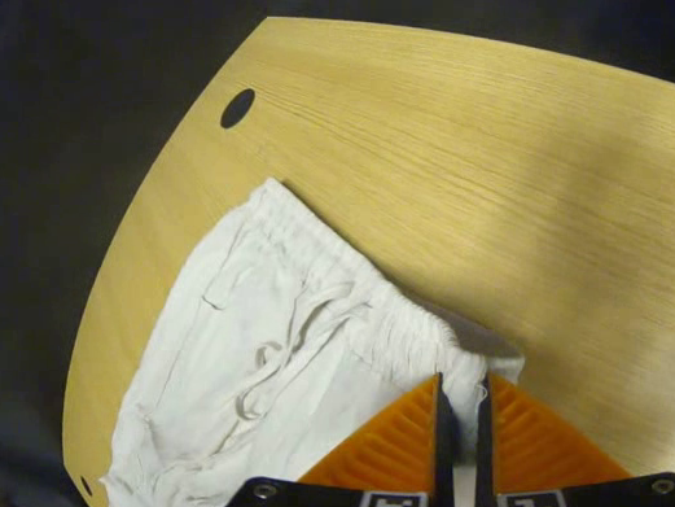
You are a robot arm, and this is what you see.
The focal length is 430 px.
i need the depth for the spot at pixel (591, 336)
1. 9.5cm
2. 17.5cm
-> 2
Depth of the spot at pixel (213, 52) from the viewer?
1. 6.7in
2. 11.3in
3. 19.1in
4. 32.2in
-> 3
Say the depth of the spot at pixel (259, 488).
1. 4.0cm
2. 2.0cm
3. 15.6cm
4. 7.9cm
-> 4
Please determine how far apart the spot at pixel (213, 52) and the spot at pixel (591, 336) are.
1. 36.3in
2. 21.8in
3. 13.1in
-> 2
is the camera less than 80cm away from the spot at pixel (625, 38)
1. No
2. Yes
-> 2
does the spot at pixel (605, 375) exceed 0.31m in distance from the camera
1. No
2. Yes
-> 1
